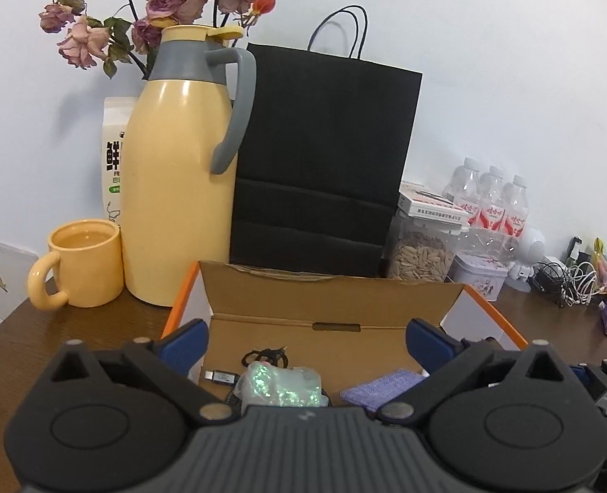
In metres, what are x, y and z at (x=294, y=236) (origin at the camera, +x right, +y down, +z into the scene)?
(-0.014, -0.014, 0.463)

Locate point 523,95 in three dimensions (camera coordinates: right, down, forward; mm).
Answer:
(453, -311, 463)

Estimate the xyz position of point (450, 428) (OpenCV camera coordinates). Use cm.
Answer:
(2.8, 3.5, 4.7)

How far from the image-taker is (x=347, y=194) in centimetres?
44.1

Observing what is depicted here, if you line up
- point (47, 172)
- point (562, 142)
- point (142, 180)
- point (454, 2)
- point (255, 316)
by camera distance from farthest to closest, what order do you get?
1. point (47, 172)
2. point (562, 142)
3. point (454, 2)
4. point (255, 316)
5. point (142, 180)

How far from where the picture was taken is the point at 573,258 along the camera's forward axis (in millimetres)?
557

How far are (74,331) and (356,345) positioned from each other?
1.035 ft

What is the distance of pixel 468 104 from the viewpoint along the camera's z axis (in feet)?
1.58

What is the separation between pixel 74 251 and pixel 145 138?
14.2cm

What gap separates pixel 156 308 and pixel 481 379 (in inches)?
13.46

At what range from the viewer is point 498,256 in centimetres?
53.9

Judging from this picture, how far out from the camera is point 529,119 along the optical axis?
481mm

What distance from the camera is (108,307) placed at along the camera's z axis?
307mm

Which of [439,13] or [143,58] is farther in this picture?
[439,13]

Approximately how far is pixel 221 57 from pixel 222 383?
0.31 metres

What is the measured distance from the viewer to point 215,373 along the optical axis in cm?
25.0

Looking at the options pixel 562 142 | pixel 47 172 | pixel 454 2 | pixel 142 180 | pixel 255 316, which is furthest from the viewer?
pixel 47 172

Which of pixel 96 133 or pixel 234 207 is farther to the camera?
pixel 96 133

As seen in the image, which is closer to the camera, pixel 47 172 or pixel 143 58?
pixel 143 58

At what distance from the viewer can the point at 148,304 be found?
1.093ft

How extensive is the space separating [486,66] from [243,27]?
0.47m

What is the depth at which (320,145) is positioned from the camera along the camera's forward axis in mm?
420

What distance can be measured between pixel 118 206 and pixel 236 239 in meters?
0.19
